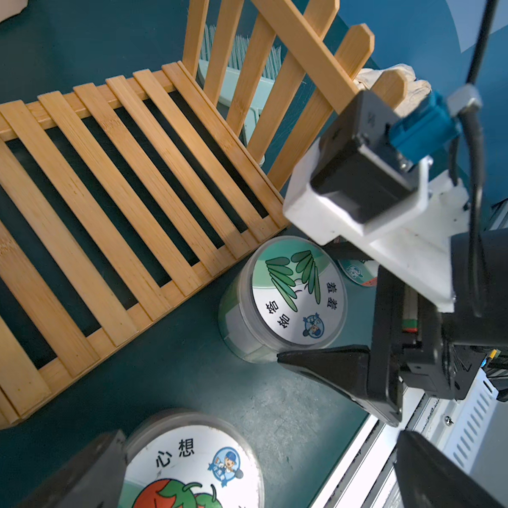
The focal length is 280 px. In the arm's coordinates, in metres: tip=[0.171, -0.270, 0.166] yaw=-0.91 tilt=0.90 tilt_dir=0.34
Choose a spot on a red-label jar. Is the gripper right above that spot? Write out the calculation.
Red-label jar: pixel (194, 466)
Spot straight below the gripper: (211, 421)
Offset right in the picture ≈ -0.008 m
Offset up in the picture ≈ -0.019 m
Picture right, in the arm's axes = (cos(yaw), sin(yaw)) = (cos(-0.91), sin(-0.91)) = (0.614, -0.790)
Picture up, in the arm's axes = (-sin(yaw), cos(yaw)) = (0.790, 0.614)
Move = offset right · picture right + offset up · picture up = -0.008 · (0.614, -0.790) + (-0.019) · (0.790, 0.614) = (-0.020, -0.005) m
New position = tip + move = (0.171, -0.270) + (-0.020, -0.005) = (0.151, -0.275) m
Length of the move = √((-0.020)² + (-0.005)²) = 0.021 m
Lined up (within 0.02 m)? 0.021 ≥ 0.02, so no
